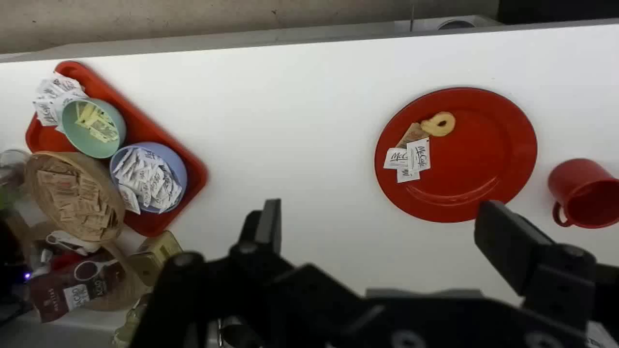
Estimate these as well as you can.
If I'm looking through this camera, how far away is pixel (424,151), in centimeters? 63.3 cm
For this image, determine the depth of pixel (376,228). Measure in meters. 0.751 m
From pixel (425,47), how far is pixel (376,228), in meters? 0.371 m
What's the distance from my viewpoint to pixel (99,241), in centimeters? 84.4 cm
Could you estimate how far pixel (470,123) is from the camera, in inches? 23.7 in
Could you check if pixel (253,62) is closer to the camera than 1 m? yes
